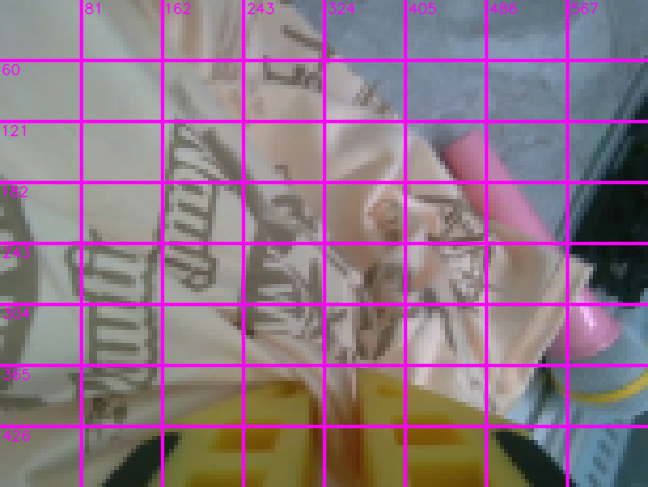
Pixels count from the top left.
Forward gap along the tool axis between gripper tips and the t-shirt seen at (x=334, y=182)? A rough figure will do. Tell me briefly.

Estimated 7cm.

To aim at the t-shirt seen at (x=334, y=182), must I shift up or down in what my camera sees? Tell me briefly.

Should be up.

